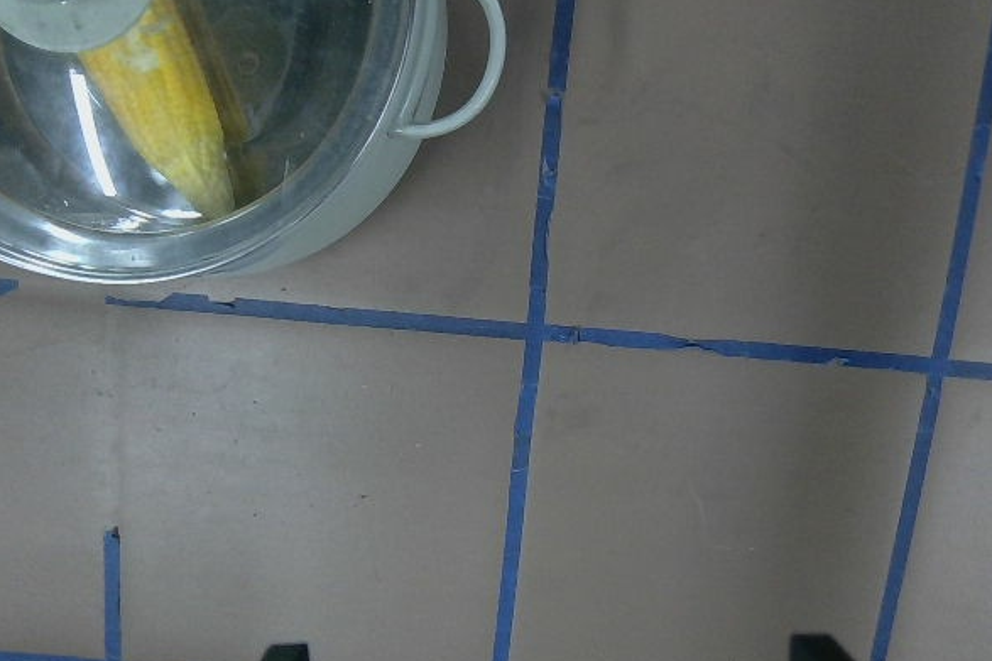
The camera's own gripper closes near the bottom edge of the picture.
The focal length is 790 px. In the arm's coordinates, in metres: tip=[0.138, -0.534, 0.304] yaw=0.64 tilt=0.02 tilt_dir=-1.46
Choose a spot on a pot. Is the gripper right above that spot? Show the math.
Pot: pixel (342, 218)
Going straight down, the gripper lands at: (513, 403)
Offset right in the image ≈ -0.080 m
Offset up in the image ≈ 0.104 m
Image right, in the arm's axes = (cos(yaw), sin(yaw)) = (cos(0.64), sin(0.64)) = (0.802, 0.597)
Image up, in the arm's axes = (-sin(yaw), cos(yaw)) = (-0.597, 0.802)
Move = offset right × image right + offset up × image up = -0.080 × (0.802, 0.597) + 0.104 × (-0.597, 0.802) = (-0.126, 0.036) m
Target = tip + move = (0.138, -0.534) + (-0.126, 0.036) = (0.012, -0.498) m
Length of the move = √((-0.126)² + 0.036²) = 0.131 m
Lined up (within 0.02 m)? 0.131 ≥ 0.02, so no
